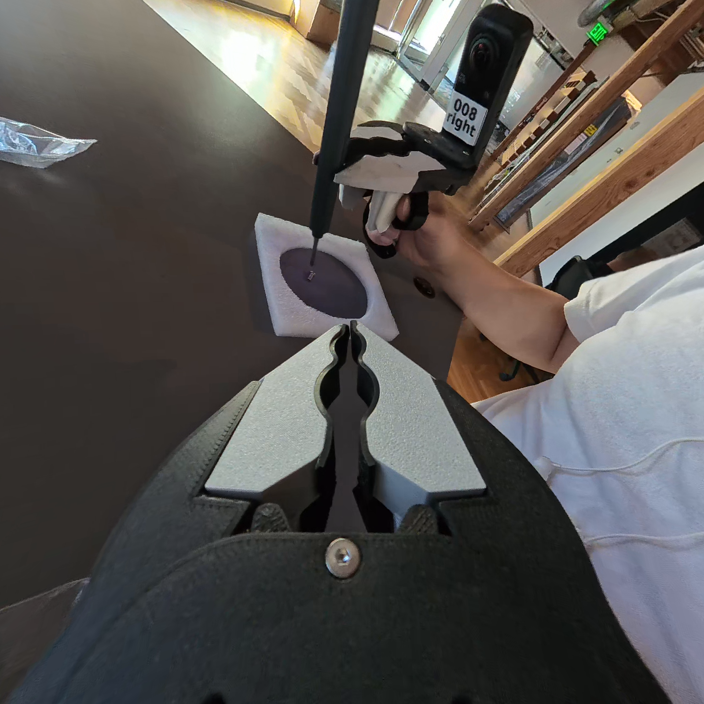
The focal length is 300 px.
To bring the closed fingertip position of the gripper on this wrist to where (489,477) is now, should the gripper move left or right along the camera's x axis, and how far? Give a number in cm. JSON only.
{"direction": "right", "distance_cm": 3.2}

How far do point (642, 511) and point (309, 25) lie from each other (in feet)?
21.50

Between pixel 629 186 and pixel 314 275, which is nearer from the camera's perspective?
pixel 314 275

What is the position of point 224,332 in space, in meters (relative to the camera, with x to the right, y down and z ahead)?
(-0.085, -0.013, 0.197)

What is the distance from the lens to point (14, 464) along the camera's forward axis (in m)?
0.12

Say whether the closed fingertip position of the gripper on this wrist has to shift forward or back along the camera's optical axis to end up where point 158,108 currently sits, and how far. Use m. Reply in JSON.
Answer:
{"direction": "forward", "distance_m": 0.124}

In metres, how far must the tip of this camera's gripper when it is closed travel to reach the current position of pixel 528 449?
0.22

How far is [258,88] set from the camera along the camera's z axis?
111.90 inches

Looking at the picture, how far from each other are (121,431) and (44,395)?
0.04 metres

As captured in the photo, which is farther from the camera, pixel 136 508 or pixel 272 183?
pixel 272 183

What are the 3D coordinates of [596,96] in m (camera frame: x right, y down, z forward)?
(2.458, -2.562, 2.967)

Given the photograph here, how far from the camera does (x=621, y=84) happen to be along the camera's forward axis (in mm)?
2853

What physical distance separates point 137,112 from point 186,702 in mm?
378

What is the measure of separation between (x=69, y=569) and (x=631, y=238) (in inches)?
201.82

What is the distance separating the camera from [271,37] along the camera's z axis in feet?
12.34

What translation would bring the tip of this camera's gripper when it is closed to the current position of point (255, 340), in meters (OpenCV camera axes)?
(-0.067, 0.006, 0.053)

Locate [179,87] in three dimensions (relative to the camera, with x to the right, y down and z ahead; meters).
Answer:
(-0.182, -0.280, 0.313)

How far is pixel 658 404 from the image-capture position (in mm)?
199

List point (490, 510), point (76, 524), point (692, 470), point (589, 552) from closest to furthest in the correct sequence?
point (490, 510), point (76, 524), point (692, 470), point (589, 552)

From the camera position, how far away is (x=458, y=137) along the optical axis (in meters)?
0.28

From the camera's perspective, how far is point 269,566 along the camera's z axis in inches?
1.94

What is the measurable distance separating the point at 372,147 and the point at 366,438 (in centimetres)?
23.6

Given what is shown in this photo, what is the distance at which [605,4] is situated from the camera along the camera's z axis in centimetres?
482.3

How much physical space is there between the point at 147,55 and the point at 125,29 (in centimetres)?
4.1

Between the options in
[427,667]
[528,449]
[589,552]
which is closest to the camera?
[427,667]

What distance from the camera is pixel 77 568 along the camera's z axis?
0.11 m

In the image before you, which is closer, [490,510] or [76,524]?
[490,510]
